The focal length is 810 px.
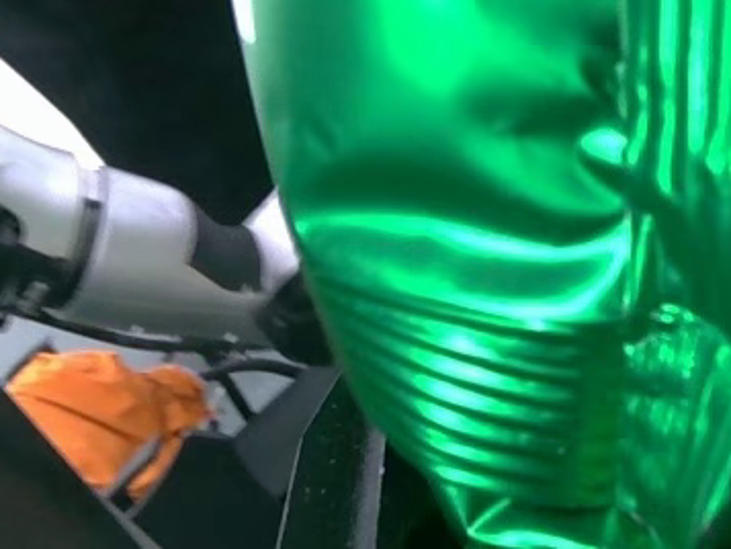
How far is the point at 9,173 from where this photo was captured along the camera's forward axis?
0.998ft

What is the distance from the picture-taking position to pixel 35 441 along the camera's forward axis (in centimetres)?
25.6

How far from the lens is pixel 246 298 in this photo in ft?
1.235

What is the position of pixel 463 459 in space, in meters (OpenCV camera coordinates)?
(0.007, 0.013, 0.058)

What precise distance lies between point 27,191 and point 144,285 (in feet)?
0.194

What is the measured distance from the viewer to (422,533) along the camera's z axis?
6.2cm

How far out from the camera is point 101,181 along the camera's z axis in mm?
337

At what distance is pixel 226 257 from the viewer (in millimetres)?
370

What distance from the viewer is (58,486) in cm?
24.9

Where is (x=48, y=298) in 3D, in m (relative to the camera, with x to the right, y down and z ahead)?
(-0.118, 0.008, 0.320)

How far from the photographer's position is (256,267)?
383 mm

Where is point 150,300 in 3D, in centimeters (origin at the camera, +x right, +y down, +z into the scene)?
(-8.7, 1.0, 34.6)

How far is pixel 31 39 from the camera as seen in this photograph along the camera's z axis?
848 millimetres
